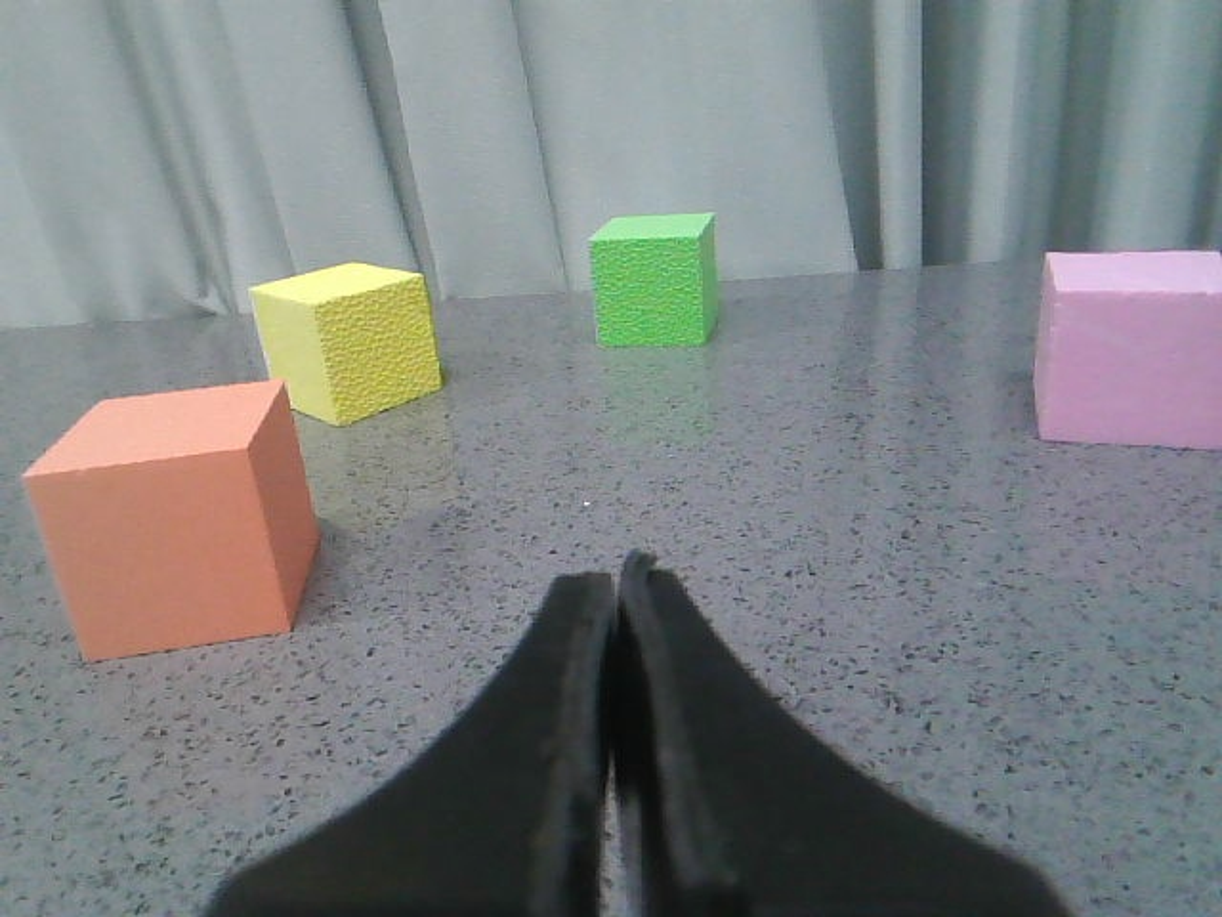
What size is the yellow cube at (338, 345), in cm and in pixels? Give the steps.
Physical size ≈ 8.3 cm
Opposite edges: (267, 362), (433, 323)
Apparent size = sqrt((433 - 267)^2 + (362 - 323)^2) = 171 px
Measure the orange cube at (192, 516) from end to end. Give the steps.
Physical size ≈ 8.0 cm
Opposite edges: (44, 539), (310, 498)
Apparent size = sqrt((310 - 44)^2 + (539 - 498)^2) = 269 px
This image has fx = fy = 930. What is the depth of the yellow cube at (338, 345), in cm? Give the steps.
Depth = focal length * physical size / apparent size = 930 * 8.3 / 171 = 45.1 cm
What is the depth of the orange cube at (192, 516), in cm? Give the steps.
Depth = focal length * physical size / apparent size = 930 * 8.0 / 269 = 27.7 cm
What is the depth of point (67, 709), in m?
0.26
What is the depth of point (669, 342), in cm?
51.0
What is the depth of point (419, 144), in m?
0.60
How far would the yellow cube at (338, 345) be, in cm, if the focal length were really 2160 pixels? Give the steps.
Depth = focal length * physical size / apparent size = 2160 * 8.3 / 171 = 104.8 cm
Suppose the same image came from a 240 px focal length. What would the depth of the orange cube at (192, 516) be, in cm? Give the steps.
Depth = focal length * physical size / apparent size = 240 * 8.0 / 269 = 7.1 cm
